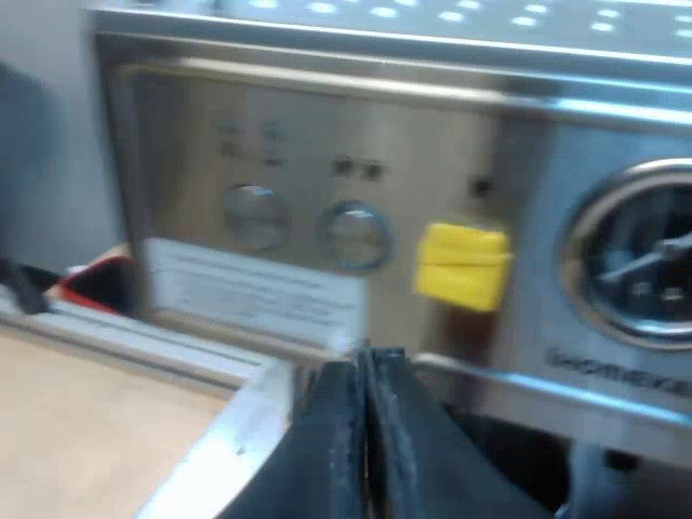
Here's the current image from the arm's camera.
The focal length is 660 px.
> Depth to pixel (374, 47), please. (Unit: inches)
about 6 in
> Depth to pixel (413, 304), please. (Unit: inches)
about 7 in
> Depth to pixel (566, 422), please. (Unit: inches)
about 7 in
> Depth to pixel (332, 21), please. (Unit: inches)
about 7 in
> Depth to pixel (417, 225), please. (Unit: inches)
about 7 in
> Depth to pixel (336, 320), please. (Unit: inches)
about 8 in
